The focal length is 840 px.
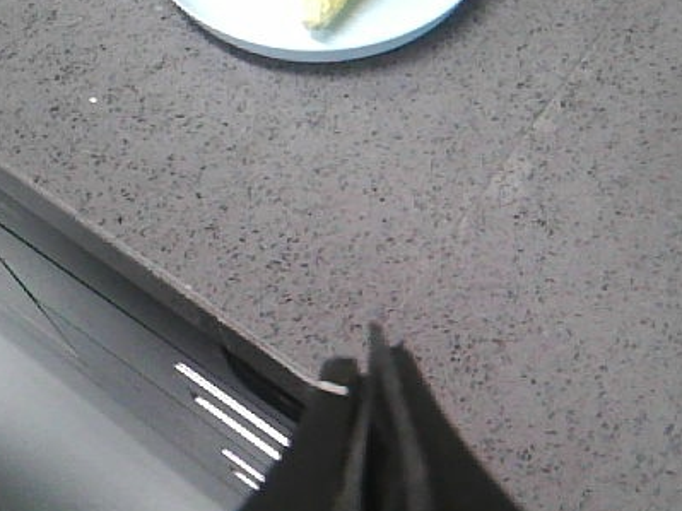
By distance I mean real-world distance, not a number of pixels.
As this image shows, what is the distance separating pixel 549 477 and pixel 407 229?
11.4cm

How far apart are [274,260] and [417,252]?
0.200ft

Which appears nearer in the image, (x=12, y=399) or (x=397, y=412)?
(x=397, y=412)

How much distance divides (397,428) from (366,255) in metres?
0.266

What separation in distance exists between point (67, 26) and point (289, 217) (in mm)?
158

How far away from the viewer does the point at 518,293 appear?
349 millimetres

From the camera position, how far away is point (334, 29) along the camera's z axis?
408 mm

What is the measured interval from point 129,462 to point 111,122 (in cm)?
85.2

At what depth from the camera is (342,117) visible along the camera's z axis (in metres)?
0.390

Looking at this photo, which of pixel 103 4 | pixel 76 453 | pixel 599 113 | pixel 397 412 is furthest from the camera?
pixel 76 453

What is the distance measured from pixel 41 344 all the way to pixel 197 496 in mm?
314

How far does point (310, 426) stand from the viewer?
0.094 metres

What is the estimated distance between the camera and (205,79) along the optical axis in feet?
1.314

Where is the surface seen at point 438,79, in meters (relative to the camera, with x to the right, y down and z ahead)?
(0.047, -0.085, 0.400)

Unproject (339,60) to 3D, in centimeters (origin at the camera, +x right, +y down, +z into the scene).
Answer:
(-0.1, -9.3, 39.6)

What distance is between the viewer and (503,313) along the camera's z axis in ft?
1.134

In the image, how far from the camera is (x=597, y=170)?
376 millimetres

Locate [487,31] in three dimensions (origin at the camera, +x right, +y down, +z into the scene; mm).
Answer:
(73, -112, 413)

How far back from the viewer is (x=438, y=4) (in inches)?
15.96

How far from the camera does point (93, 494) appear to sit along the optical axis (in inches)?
44.74

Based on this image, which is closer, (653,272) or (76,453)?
(653,272)

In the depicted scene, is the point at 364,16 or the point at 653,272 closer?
the point at 653,272

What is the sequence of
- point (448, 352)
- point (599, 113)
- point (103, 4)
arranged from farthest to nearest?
point (103, 4)
point (599, 113)
point (448, 352)
